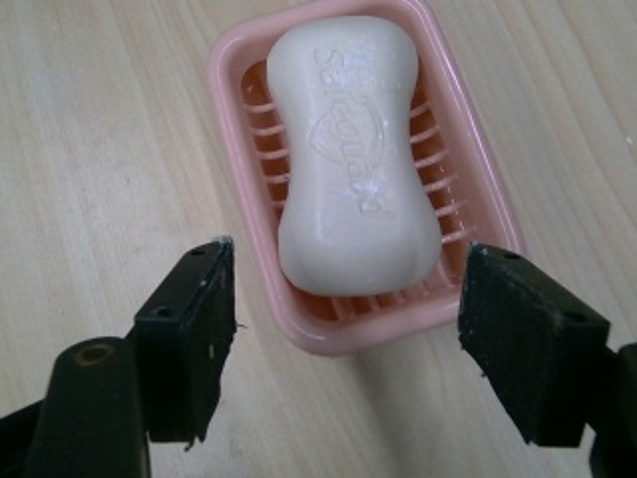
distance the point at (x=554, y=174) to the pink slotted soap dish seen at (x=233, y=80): 129mm
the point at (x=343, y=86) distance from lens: 128mm
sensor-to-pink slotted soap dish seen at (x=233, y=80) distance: 149mm
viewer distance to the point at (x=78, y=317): 168mm
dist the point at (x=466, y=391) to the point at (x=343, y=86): 117mm
